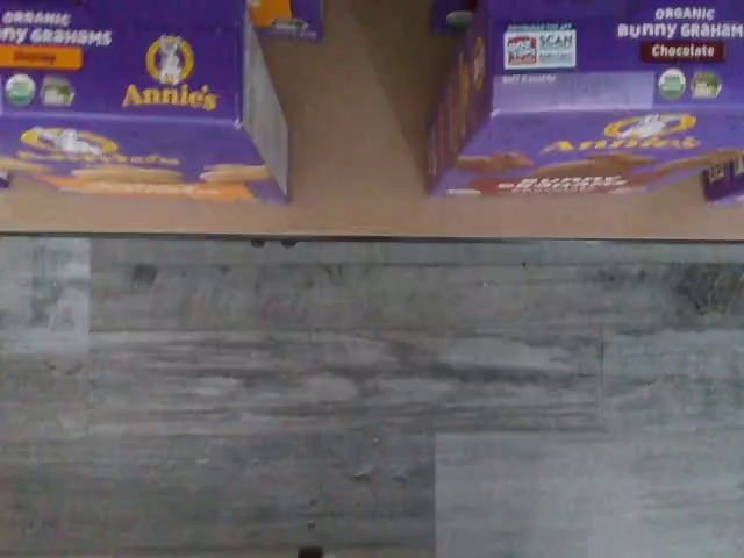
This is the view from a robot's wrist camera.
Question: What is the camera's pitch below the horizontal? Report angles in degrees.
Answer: 88

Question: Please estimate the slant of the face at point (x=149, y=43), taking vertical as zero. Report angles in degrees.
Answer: 89

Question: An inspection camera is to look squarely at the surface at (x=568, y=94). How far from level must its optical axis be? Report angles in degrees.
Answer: 81

